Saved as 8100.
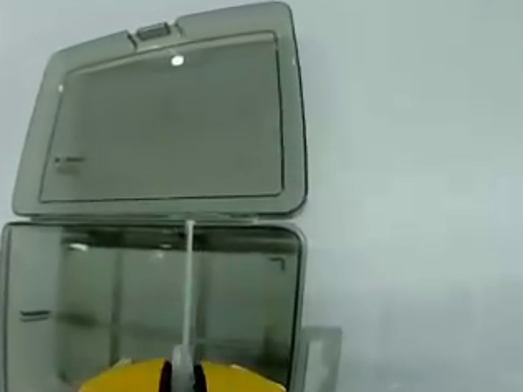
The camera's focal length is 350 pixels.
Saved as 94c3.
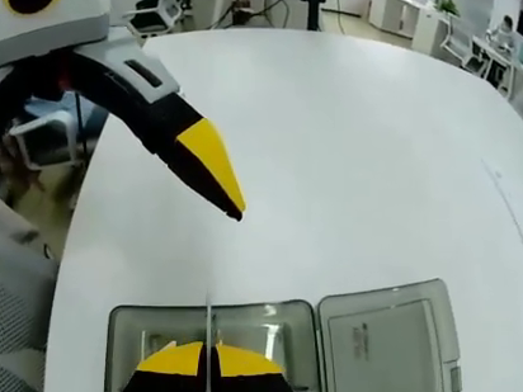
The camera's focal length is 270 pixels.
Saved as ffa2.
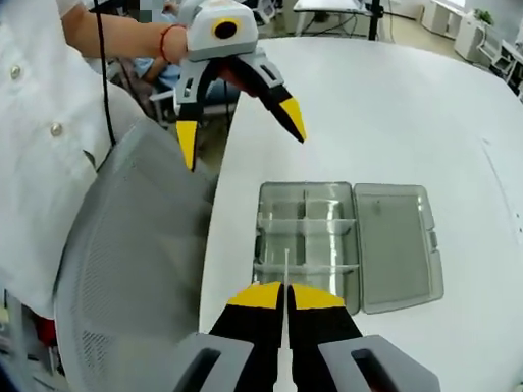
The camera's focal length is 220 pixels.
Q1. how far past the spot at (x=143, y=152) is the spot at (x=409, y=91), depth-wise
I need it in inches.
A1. 5.6 inches

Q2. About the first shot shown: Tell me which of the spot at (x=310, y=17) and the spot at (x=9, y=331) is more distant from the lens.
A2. the spot at (x=310, y=17)

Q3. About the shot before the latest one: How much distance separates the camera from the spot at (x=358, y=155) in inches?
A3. 11.3 inches

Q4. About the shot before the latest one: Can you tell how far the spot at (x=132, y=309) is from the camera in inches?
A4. 4.9 inches

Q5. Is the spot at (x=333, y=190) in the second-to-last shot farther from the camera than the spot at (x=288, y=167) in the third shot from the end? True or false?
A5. true

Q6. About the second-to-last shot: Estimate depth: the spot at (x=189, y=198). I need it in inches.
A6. 9.2 inches

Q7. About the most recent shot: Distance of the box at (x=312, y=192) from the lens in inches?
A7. 10.9 inches

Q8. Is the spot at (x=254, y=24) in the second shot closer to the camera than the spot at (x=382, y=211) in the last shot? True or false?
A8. false

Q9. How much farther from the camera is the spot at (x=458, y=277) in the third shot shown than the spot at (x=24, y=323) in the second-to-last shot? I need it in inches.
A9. 2.4 inches

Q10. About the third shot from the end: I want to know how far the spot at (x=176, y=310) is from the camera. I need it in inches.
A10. 6.9 inches

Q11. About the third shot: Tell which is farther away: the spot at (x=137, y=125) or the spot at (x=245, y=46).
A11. the spot at (x=137, y=125)

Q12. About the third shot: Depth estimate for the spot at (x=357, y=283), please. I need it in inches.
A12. 8.1 inches

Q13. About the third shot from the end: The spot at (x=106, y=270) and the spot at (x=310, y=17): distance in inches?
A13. 7.8 inches

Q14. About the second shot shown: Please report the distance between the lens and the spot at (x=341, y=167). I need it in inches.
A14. 10.7 inches

